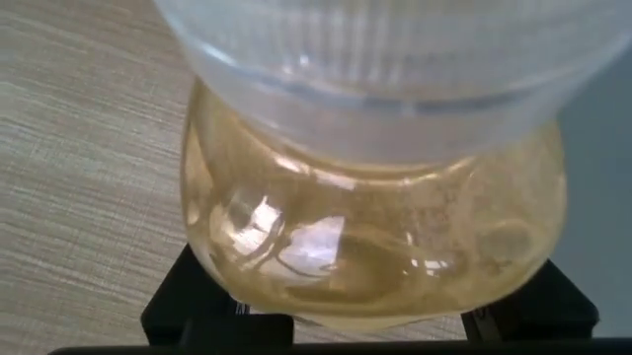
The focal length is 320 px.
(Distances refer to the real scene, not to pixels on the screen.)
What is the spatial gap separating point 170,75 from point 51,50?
0.083 m

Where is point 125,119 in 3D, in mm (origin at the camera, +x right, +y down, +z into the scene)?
(-119, -36, 202)

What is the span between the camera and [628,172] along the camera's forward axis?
0.664 feet

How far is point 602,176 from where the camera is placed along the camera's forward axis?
202mm

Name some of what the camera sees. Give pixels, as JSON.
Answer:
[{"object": "bottle", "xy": [375, 227]}]

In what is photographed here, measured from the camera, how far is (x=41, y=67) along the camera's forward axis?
209mm

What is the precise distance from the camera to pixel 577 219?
19.4 cm

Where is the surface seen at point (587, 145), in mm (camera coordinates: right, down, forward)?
(176, -20, 206)

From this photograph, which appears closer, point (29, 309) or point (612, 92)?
point (29, 309)

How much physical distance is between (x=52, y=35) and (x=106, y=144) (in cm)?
9.1

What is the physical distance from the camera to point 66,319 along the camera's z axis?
17.3cm

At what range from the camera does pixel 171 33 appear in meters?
0.217

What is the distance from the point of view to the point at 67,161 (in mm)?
194

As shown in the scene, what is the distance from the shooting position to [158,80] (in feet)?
0.687

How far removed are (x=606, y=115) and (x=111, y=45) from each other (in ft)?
1.098

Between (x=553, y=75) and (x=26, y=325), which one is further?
(x=553, y=75)

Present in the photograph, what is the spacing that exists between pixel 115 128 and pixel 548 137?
0.892ft
